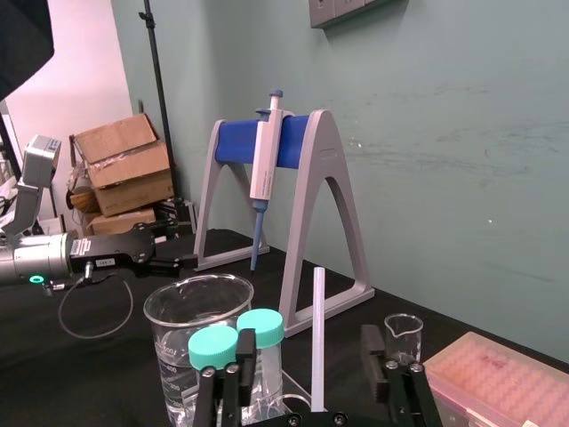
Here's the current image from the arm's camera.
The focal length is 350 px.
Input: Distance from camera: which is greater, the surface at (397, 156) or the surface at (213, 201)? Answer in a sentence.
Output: That would be the surface at (213, 201).
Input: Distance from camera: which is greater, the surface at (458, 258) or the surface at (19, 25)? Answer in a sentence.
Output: That would be the surface at (19, 25).
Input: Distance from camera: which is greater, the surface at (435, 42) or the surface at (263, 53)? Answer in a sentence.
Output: That would be the surface at (263, 53).
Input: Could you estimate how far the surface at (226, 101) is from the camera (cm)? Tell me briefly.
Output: Maybe 131.7 centimetres.
